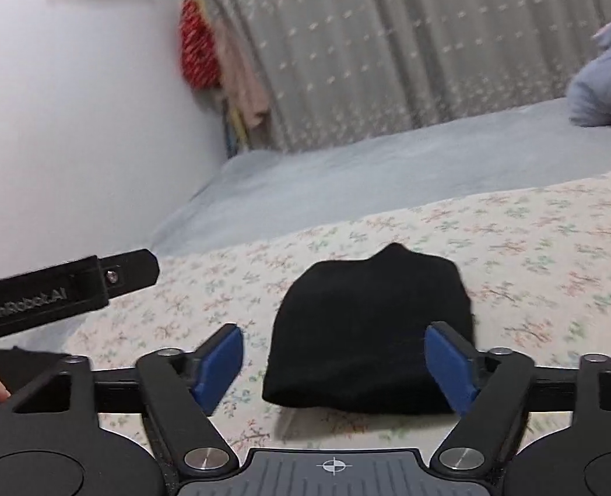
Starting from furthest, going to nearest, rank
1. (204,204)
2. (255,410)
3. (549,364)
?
(204,204) > (255,410) > (549,364)

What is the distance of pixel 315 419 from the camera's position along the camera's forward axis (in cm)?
43.4

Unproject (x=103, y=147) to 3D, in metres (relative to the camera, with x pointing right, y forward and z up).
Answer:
(-0.999, 1.940, 0.480)

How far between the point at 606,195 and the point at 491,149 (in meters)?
0.49

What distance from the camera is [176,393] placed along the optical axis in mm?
80

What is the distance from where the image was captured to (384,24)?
2197 millimetres

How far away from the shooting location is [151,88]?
231.7 centimetres

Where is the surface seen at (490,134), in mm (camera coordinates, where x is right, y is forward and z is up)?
(562, 1216, 345)

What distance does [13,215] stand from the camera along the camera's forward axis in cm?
143.4

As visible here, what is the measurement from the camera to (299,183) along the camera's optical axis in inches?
55.14

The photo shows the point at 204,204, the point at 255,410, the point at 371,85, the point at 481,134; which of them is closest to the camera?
the point at 255,410

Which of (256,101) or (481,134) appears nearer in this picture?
(481,134)

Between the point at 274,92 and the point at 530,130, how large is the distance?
180.9 cm

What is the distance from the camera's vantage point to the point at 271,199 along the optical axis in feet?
4.32

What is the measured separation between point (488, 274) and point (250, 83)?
2375mm

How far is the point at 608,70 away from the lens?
0.84 meters

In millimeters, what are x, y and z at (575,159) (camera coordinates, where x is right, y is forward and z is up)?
(591, 815, 191)

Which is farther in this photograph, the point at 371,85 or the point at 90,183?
the point at 371,85

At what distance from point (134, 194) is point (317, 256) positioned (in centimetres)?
158.9

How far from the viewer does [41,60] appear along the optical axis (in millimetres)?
1591

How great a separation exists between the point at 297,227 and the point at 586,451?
38.03 inches

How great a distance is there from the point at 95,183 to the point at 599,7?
2.80 meters

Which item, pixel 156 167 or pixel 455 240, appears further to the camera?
pixel 156 167
